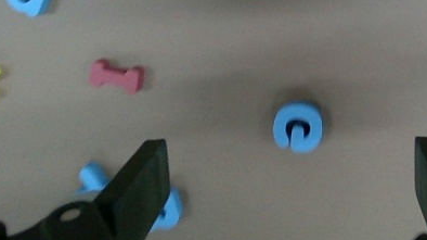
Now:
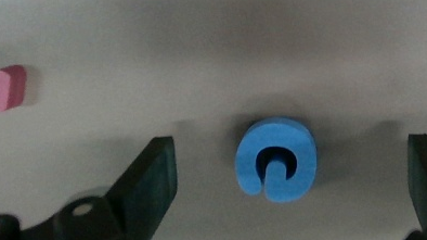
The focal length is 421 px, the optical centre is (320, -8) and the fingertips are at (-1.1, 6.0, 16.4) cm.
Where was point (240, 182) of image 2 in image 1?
[276, 139]
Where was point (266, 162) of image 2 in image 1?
[291, 128]
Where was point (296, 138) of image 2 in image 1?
[311, 114]
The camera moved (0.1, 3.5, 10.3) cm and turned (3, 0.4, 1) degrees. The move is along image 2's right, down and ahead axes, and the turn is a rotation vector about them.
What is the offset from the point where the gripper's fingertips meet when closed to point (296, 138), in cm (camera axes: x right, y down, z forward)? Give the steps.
Same point in image 1: (311, 114)
Lens distortion: small, but the point shifts too little to triangulate reliably
Depth by eye ≈ 15.3 cm
Right of the camera = (x - centre x) * depth / focal length = (296 - 320) * 15.3 / 421 = -0.9 cm
Down from the camera = (y - centre y) * depth / focal length = (138 - (-8)) * 15.3 / 421 = 5.3 cm
Offset = (right, down, depth) - fingertips = (-0.9, 5.3, 15.3) - (-1.1, 6.0, 16.4) = (0.2, -0.7, -1.1) cm
Between the fingers? yes
